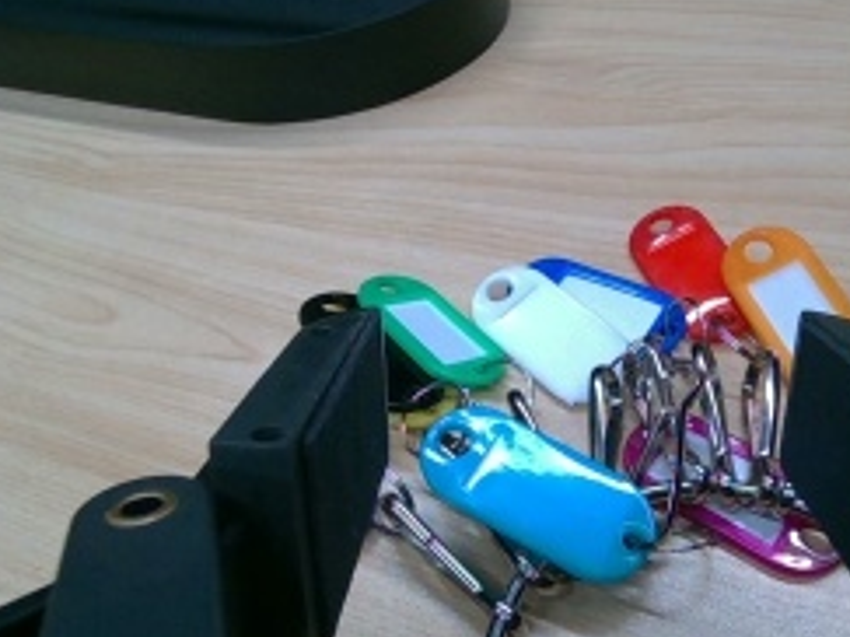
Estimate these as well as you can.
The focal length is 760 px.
Before I pick it up, is the blue tag seen at x=564, y=505 wider than 2 in?
[a] No
[b] Yes
Answer:
a
From the camera, how far is the blue tag seen at x=564, y=505?
[a] 3.7 in
[b] 5.6 in
Answer:
b
What is the true length of the blue tag seen at x=564, y=505, not its size in pixels?
[a] 1.9 in
[b] 18.8 in
[c] 4.0 in
[d] 8.7 in
Answer:
a
